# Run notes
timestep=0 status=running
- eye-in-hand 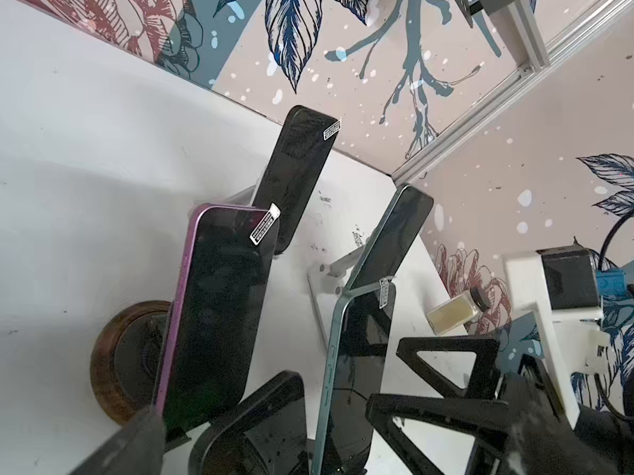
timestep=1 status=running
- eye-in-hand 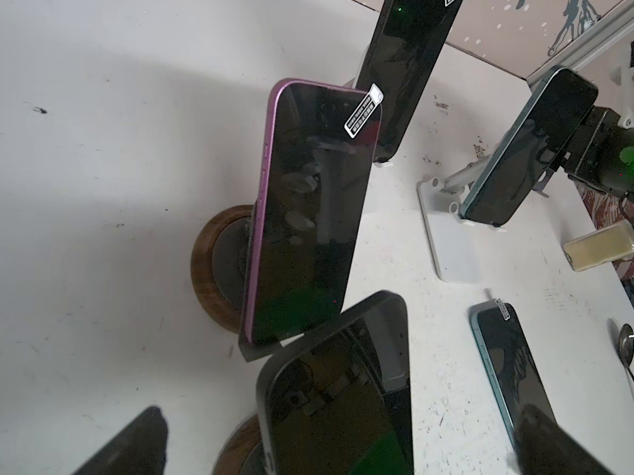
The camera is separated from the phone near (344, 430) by fourteen centimetres.
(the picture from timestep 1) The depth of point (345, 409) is fourteen centimetres.
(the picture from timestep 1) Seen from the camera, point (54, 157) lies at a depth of twenty-four centimetres.
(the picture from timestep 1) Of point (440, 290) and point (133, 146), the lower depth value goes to point (133, 146).
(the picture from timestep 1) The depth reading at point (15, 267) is twenty-one centimetres.
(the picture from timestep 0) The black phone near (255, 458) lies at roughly eighteen centimetres from the camera.
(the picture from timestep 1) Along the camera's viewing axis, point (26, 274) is twenty-one centimetres out.
